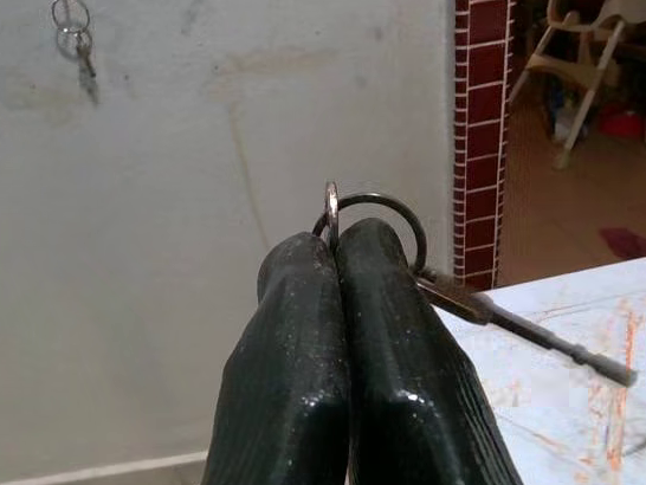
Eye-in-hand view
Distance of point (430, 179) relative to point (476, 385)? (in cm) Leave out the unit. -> 68.0
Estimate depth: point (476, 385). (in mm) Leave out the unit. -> 65
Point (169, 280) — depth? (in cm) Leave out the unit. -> 77.4
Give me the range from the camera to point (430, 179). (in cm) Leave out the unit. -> 72.1
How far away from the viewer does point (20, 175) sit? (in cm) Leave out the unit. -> 65.7
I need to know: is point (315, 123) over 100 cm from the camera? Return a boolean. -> False
